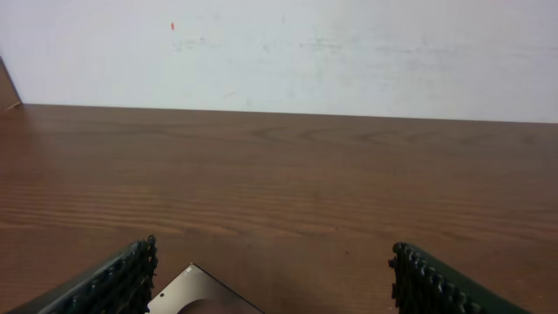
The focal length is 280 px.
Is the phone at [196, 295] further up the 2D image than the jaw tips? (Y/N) N.
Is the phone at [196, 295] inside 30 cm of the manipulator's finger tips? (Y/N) Y.
